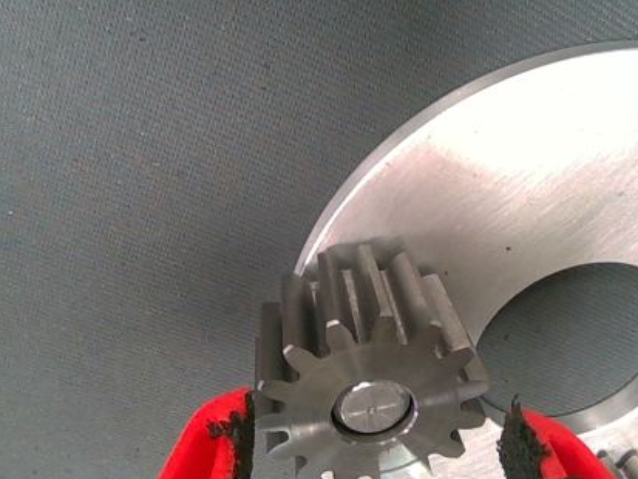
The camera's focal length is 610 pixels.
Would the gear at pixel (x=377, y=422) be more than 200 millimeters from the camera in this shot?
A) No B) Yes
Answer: A)
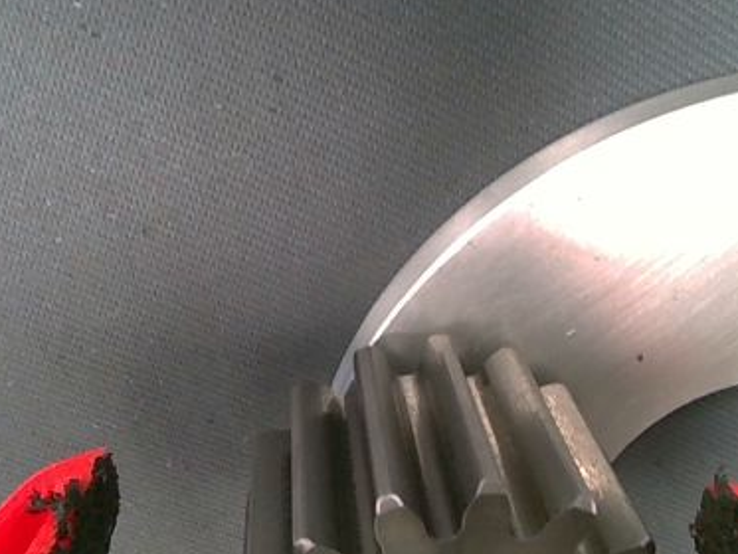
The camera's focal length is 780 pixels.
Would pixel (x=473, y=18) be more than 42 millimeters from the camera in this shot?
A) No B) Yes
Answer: B)
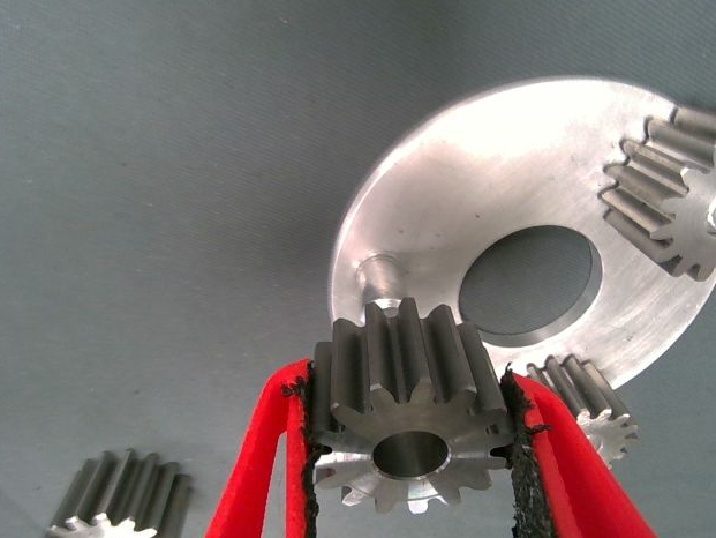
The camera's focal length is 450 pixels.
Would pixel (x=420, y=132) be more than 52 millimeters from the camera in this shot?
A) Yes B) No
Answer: A)
